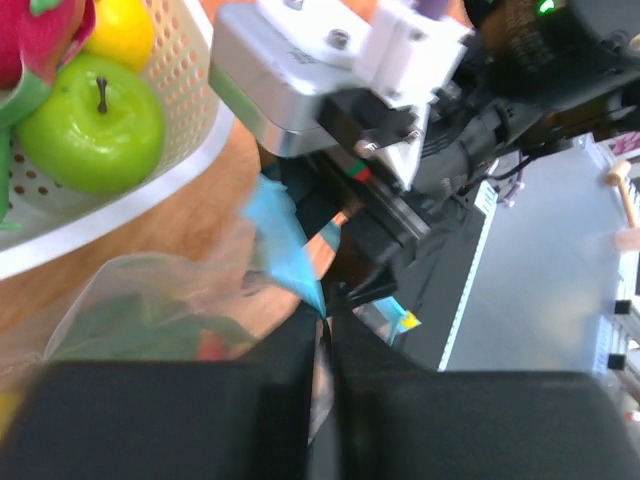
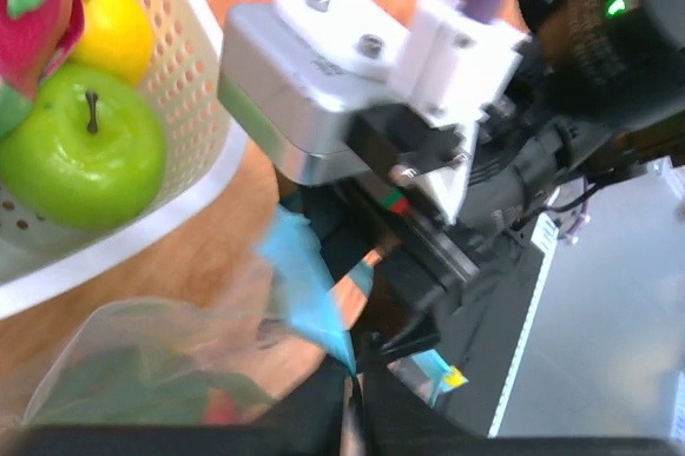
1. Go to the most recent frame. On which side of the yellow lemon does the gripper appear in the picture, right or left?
Right.
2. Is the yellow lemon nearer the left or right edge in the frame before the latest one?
Left.
